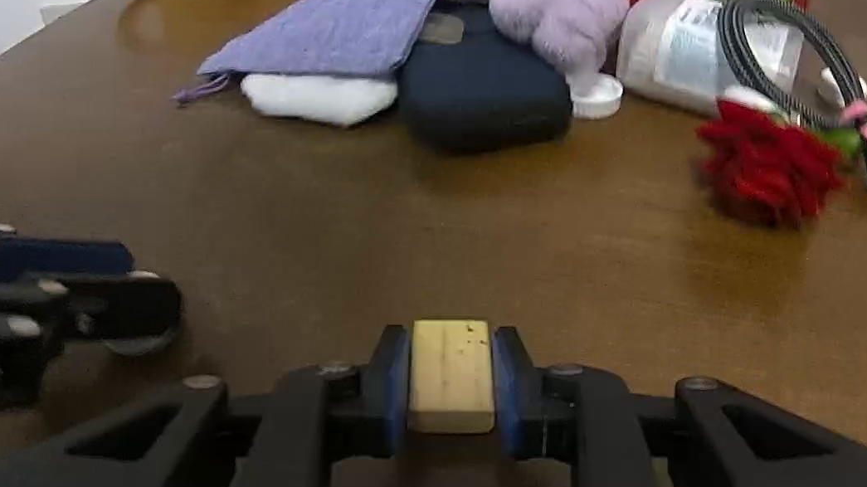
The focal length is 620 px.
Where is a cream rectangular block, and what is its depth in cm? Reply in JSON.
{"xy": [450, 373], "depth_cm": 12.3}
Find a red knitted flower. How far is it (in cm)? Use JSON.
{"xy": [768, 170], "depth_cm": 19.1}
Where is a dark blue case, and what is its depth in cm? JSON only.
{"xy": [486, 95], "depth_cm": 24.8}
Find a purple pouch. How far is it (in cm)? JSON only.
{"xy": [349, 25], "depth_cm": 29.9}
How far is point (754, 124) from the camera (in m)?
0.189
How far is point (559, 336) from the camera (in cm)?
17.8
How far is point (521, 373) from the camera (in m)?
0.106
